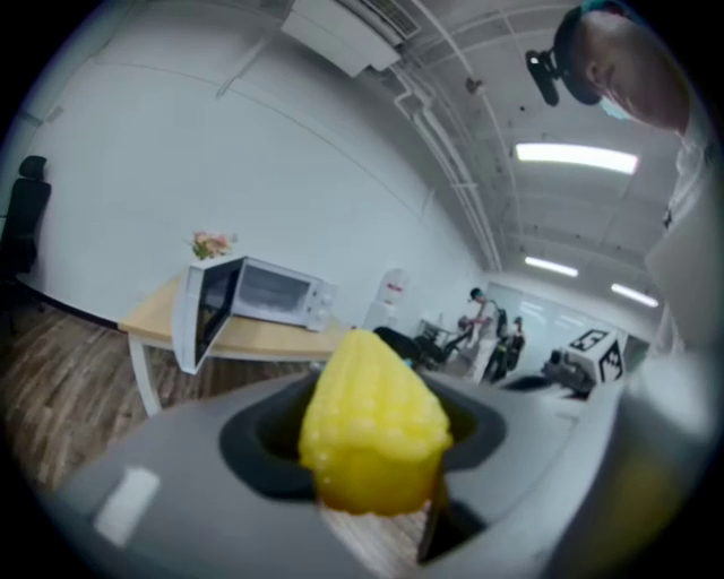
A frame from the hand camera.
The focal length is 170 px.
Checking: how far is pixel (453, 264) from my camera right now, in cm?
326.3 centimeters
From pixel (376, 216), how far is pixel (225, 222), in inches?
57.3 inches
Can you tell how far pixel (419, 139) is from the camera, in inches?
73.1 inches
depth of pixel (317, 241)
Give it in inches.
59.7 inches
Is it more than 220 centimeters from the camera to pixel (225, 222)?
no
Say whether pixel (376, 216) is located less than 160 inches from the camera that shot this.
yes
